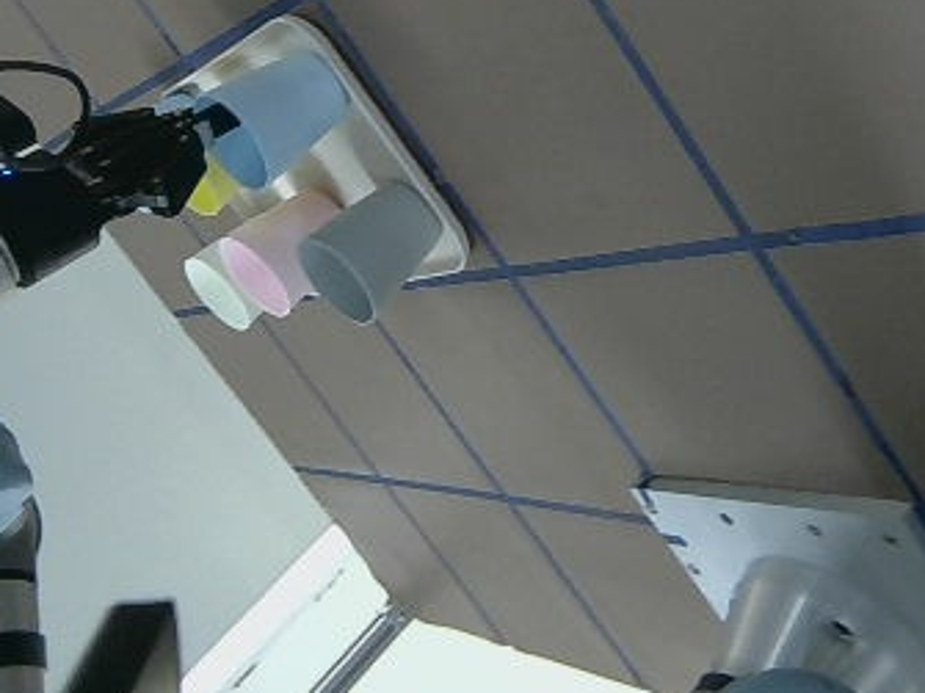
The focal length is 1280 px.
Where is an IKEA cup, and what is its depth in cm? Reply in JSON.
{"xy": [368, 249], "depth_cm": 87.1}
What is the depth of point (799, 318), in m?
0.708
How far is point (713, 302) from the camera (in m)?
0.754
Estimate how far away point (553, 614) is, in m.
1.238
